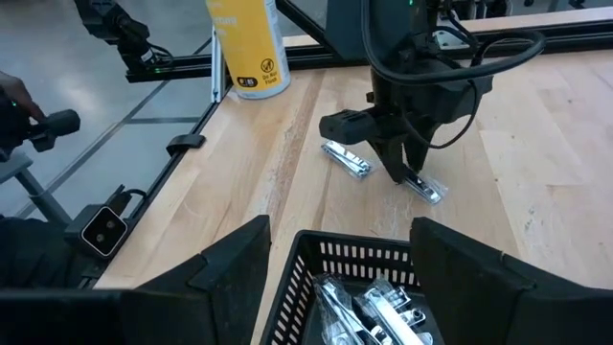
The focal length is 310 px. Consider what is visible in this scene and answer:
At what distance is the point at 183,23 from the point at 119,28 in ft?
10.697

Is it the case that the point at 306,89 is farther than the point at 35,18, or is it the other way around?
the point at 35,18

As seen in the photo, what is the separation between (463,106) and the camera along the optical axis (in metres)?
0.250

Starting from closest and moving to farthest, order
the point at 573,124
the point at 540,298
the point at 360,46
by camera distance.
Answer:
the point at 540,298 → the point at 360,46 → the point at 573,124

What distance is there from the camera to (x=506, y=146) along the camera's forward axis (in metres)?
0.370

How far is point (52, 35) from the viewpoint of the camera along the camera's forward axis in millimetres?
3851

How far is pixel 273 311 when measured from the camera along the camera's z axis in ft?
0.687

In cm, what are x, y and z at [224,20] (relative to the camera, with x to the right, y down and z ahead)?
(-12.5, -22.8, 45.7)

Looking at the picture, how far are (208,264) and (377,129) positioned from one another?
0.261 m

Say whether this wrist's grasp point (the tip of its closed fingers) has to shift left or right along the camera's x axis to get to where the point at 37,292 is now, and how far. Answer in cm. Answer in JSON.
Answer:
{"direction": "left", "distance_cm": 4.1}

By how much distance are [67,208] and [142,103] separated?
3.443 feet

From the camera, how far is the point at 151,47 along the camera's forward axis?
0.676 metres

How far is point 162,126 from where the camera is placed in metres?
2.072

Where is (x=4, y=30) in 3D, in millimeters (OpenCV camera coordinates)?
(-3866, -1827, 3911)

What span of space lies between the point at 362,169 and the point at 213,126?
267 mm

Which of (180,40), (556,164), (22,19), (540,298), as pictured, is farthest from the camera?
(22,19)

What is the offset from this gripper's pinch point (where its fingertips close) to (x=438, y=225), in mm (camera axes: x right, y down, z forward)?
(29, -3, -15)

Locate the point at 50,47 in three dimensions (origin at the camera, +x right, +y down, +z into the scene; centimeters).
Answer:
(-302.1, -148.0, 358.0)

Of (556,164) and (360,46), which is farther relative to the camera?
(556,164)

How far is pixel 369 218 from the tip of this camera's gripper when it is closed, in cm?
22.5

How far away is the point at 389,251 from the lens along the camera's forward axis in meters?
0.252

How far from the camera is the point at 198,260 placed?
2.77 inches

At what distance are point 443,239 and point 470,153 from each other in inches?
13.03

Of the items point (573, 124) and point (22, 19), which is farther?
point (22, 19)

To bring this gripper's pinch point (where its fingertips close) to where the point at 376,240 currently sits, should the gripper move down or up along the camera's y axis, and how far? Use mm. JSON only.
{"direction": "down", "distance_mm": 34}

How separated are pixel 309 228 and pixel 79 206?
1.765m

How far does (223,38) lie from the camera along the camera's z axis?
0.485 metres
